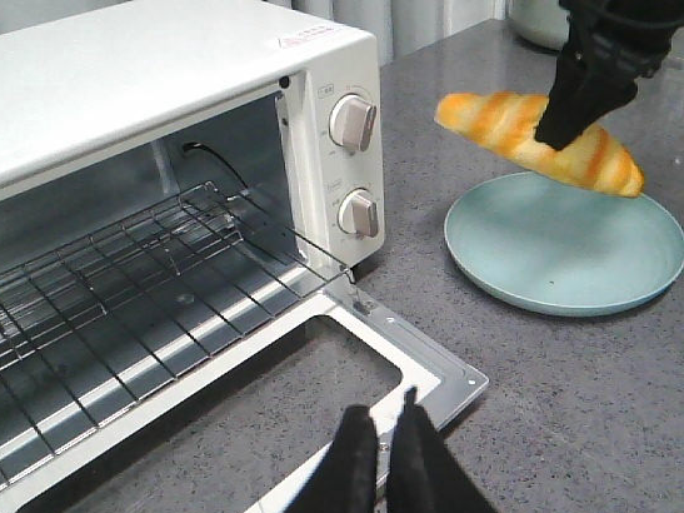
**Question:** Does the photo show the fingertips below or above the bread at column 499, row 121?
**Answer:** below

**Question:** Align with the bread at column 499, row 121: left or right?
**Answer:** right

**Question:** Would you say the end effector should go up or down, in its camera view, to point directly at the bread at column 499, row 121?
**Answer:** up

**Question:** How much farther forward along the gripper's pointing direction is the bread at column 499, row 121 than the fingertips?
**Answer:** about 13.8 in

